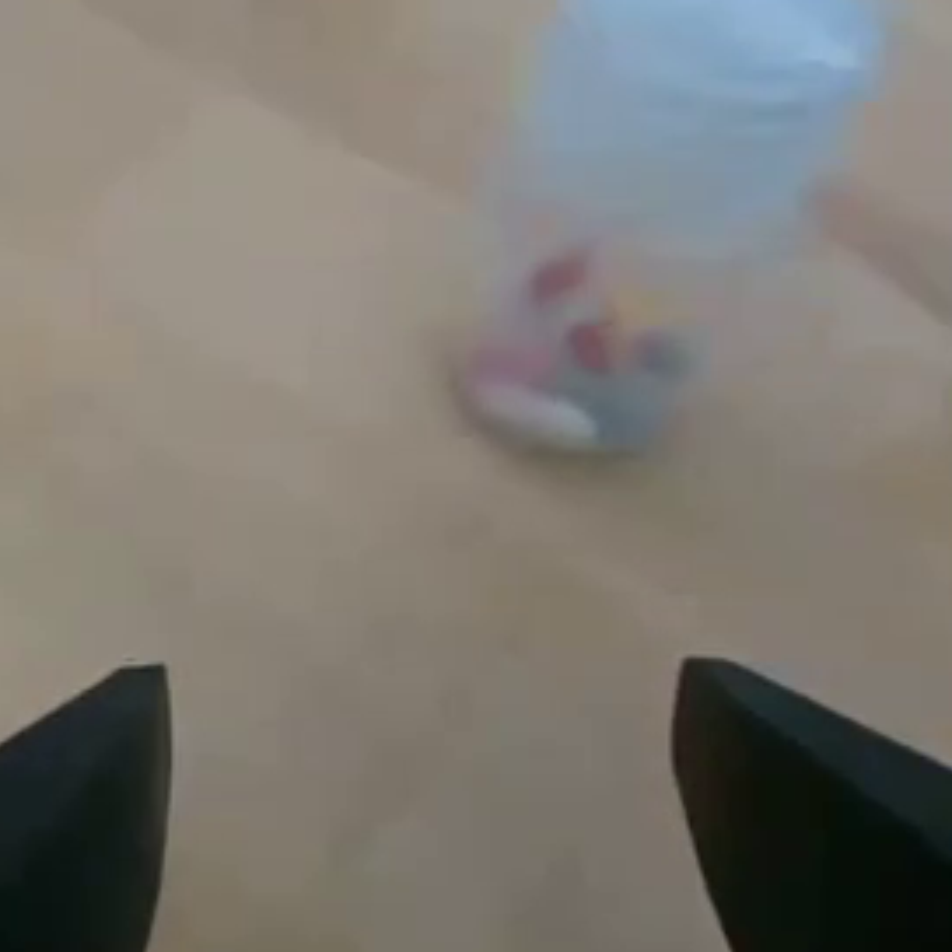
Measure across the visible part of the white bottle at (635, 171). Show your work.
True span: about 3.2 cm
Edge pixels: (516, 130), (794, 226)
Span in the image = sqrt((794 - 516)^2 + (226 - 130)^2) = 294 px
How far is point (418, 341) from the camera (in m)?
0.163
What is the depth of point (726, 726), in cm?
9.4
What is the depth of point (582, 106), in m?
0.116
